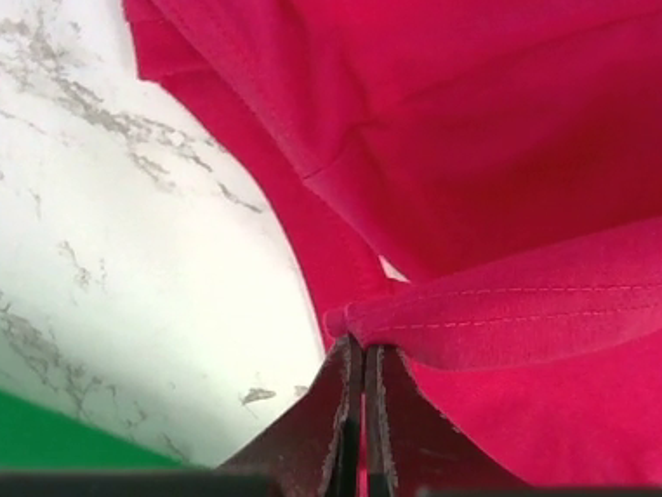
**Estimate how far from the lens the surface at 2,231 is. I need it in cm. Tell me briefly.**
In this image, the depth of the surface at 2,231 is roughly 26.8 cm.

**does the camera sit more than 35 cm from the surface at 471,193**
Nope

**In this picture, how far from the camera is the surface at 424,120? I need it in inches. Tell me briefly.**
The estimated depth of the surface at 424,120 from the camera is 8.3 in.

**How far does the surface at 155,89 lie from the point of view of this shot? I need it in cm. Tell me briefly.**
The surface at 155,89 has a depth from the camera of 23.3 cm.

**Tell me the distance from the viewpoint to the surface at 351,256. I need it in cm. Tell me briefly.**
Relative to the camera, the surface at 351,256 sits at a depth of 23.3 cm.

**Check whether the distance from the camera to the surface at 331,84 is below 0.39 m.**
Yep

